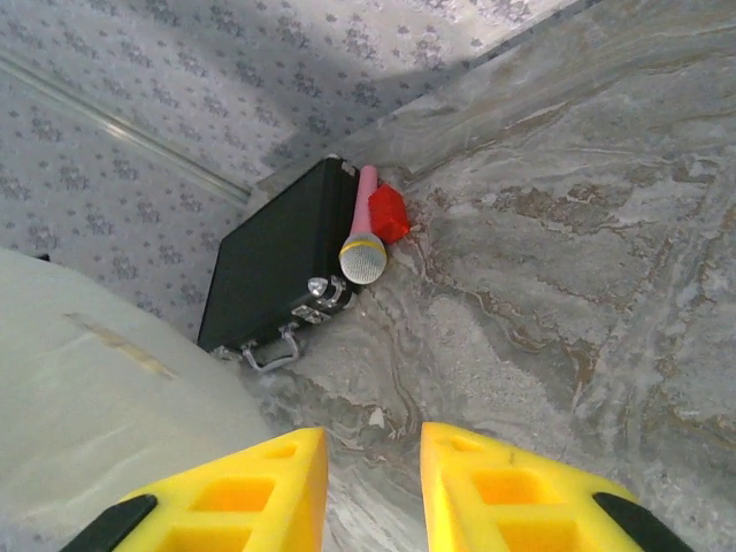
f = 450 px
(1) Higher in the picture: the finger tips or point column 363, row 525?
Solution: the finger tips
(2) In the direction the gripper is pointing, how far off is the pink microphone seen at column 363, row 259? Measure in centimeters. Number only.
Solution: 37.2
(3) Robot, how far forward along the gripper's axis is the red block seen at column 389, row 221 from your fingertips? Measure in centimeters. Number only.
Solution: 39.7
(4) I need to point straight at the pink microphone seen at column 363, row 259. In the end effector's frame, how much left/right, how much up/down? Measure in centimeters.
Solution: 0.6 left and 11.6 down
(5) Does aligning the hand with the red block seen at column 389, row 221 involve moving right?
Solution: yes
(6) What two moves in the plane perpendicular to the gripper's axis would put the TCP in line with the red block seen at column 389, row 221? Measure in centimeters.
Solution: 2.2 right and 8.2 down
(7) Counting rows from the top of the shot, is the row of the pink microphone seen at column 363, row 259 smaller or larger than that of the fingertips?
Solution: smaller
